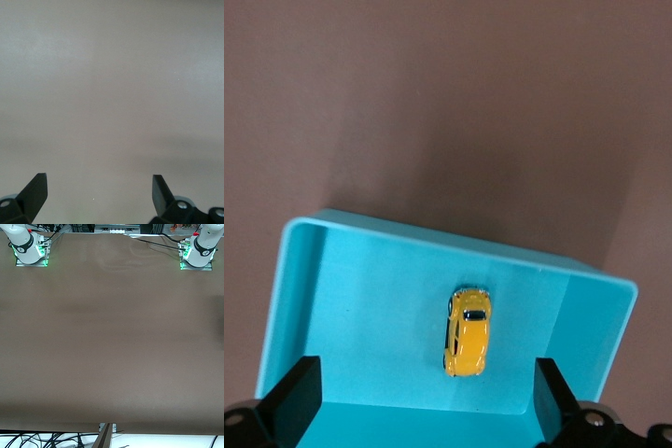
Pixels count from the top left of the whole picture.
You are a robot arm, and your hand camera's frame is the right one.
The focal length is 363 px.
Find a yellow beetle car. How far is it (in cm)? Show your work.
Pixel: (468, 332)
Endpoints: (463, 376), (472, 288)
Apparent span = sqrt((472 - 463)^2 + (376 - 288)^2) = 88 px
True span ≈ 10.3 cm
Depth = focal length * true span / apparent span = 363 * 10.3 / 88 = 42.5 cm
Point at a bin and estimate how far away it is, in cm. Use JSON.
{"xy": [290, 308], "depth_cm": 33.0}
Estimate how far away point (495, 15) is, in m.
0.360
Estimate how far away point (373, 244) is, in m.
0.382
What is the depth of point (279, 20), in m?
0.322
